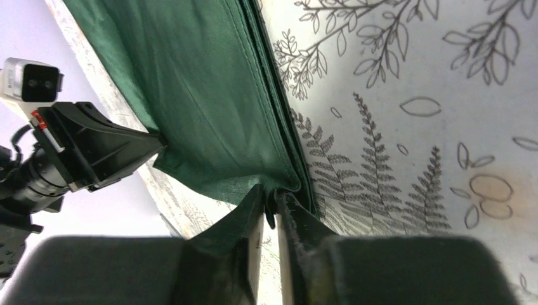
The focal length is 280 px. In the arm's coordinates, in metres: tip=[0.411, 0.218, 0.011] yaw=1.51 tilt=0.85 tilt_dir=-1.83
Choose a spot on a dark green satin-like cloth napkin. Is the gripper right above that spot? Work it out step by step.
Dark green satin-like cloth napkin: pixel (184, 51)
Going straight down, the gripper lands at: (272, 187)
Gap right in the image: about -0.080 m
Gap up in the image: about 0.052 m
Image right, in the arm's axes = (cos(yaw), sin(yaw)) = (cos(1.51), sin(1.51)) = (0.061, 0.998)
Image up, in the arm's axes = (-sin(yaw), cos(yaw)) = (-0.998, 0.061)
Move = gap right * image right + gap up * image up = -0.080 * (0.061, 0.998) + 0.052 * (-0.998, 0.061) = (-0.057, -0.077) m
Target = tip + move = (0.411, 0.218) + (-0.057, -0.077) = (0.354, 0.141) m
Distance to move = sqrt((-0.057)^2 + (-0.077)^2) = 0.096 m
Lined up (within 0.02 m)? 0.096 >= 0.02, so no
